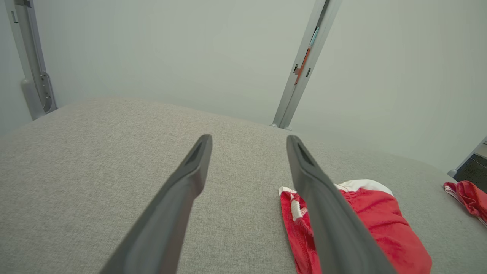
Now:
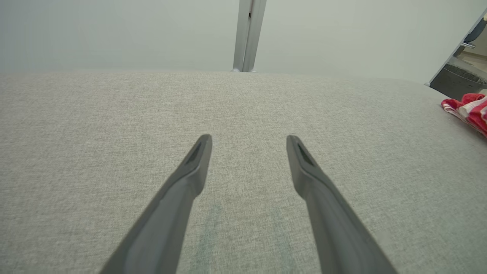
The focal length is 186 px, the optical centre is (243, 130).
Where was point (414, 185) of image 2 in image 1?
hidden
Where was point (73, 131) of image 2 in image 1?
[186, 143]
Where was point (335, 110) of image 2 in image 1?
[345, 169]
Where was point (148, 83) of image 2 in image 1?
[224, 124]
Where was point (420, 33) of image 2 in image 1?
[444, 123]
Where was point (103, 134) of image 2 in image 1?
hidden
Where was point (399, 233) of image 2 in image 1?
hidden
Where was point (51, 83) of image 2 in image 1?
[168, 111]
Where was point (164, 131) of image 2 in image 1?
[234, 154]
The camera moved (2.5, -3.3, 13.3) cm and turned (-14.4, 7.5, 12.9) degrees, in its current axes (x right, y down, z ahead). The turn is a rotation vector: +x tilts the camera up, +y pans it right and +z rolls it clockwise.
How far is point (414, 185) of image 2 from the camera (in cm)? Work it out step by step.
Match in image 1: hidden, so can't triangulate
Estimated depth ≈ 19.0 cm
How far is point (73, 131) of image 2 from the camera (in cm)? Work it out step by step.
Match in image 1: (186, 143)
Lens distortion: too large to triangulate
Estimated depth ≈ 17.8 cm
